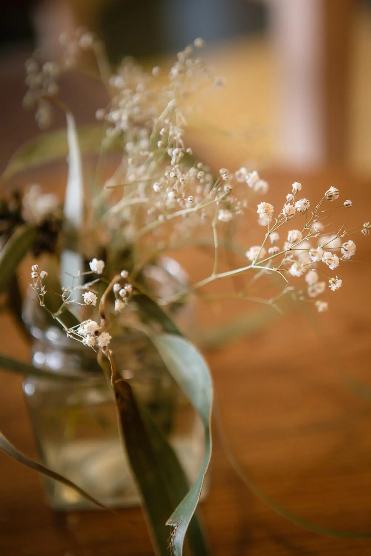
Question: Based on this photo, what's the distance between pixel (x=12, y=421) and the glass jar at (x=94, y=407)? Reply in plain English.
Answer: It's about 5.7 centimetres.

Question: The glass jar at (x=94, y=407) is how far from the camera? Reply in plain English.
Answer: The camera is 31.3 centimetres from the glass jar at (x=94, y=407).

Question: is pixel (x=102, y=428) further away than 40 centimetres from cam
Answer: No.

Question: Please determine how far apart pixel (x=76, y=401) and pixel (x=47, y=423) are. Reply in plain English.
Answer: Straight line: 1.6 centimetres.

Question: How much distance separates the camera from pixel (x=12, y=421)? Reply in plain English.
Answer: The camera is 35.1 centimetres from pixel (x=12, y=421).

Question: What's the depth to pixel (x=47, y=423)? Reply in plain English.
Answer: It's roughly 31.6 centimetres from the lens.

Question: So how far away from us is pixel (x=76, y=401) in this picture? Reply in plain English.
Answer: 31.2 centimetres, roughly.

